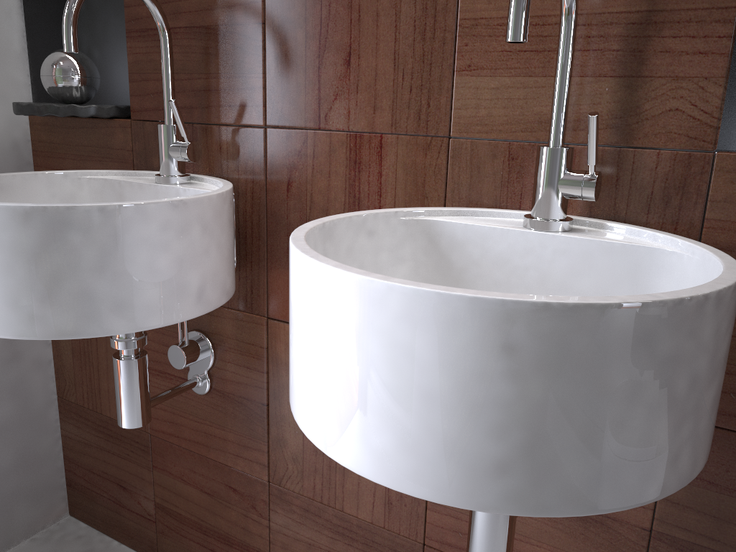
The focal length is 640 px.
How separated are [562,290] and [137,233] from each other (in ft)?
1.69

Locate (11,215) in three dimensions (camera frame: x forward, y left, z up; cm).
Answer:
(74, 41, 7)

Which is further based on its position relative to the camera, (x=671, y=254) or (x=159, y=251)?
(x=159, y=251)

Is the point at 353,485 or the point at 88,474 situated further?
the point at 88,474

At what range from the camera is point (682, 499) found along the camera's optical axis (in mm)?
791

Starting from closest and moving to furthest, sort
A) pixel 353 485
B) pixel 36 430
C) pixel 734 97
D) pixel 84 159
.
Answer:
1. pixel 734 97
2. pixel 353 485
3. pixel 84 159
4. pixel 36 430

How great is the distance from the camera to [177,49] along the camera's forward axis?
107cm

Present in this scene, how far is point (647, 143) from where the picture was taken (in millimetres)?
730

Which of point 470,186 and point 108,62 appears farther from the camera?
point 108,62

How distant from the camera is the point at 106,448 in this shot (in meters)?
1.42

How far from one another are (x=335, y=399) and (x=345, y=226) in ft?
0.87

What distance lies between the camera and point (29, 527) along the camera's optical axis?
147 cm

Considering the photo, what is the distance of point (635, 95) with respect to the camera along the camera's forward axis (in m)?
0.73

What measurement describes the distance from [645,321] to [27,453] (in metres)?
1.43

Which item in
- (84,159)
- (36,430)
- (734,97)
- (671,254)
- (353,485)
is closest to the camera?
(671,254)

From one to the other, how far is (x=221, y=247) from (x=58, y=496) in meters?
0.99

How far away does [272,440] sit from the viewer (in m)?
1.14

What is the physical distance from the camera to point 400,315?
0.46m

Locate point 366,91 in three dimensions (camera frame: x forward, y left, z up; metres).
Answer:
(0.90, 0.00, 0.26)

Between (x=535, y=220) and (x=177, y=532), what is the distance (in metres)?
1.04

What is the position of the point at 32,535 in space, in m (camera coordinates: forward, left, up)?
(1.48, 0.78, -0.60)

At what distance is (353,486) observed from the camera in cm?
107

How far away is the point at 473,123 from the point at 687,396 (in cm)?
47
